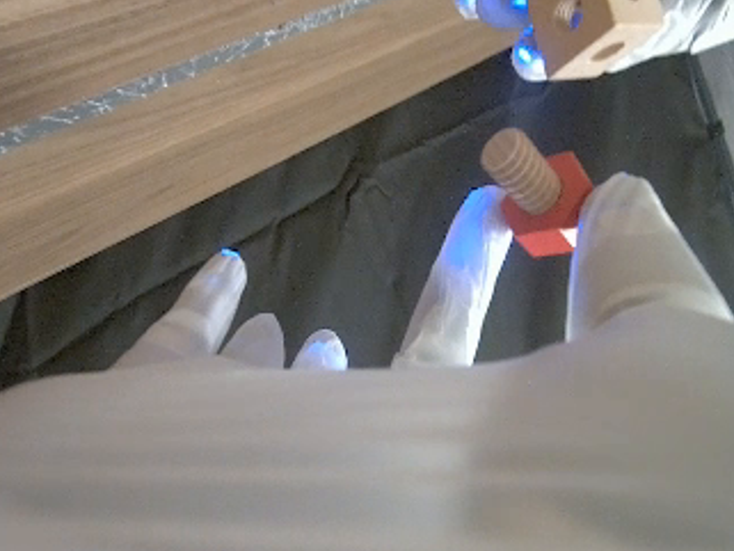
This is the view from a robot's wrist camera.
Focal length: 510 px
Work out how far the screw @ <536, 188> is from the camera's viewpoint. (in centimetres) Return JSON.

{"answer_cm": 12.6}

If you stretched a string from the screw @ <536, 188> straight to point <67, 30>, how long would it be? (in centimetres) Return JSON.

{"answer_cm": 18.7}

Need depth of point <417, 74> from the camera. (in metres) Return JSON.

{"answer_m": 0.598}

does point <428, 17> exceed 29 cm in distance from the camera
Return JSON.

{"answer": true}

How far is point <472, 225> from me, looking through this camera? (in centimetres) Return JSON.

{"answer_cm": 13.9}

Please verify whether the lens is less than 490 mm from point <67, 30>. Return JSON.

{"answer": true}

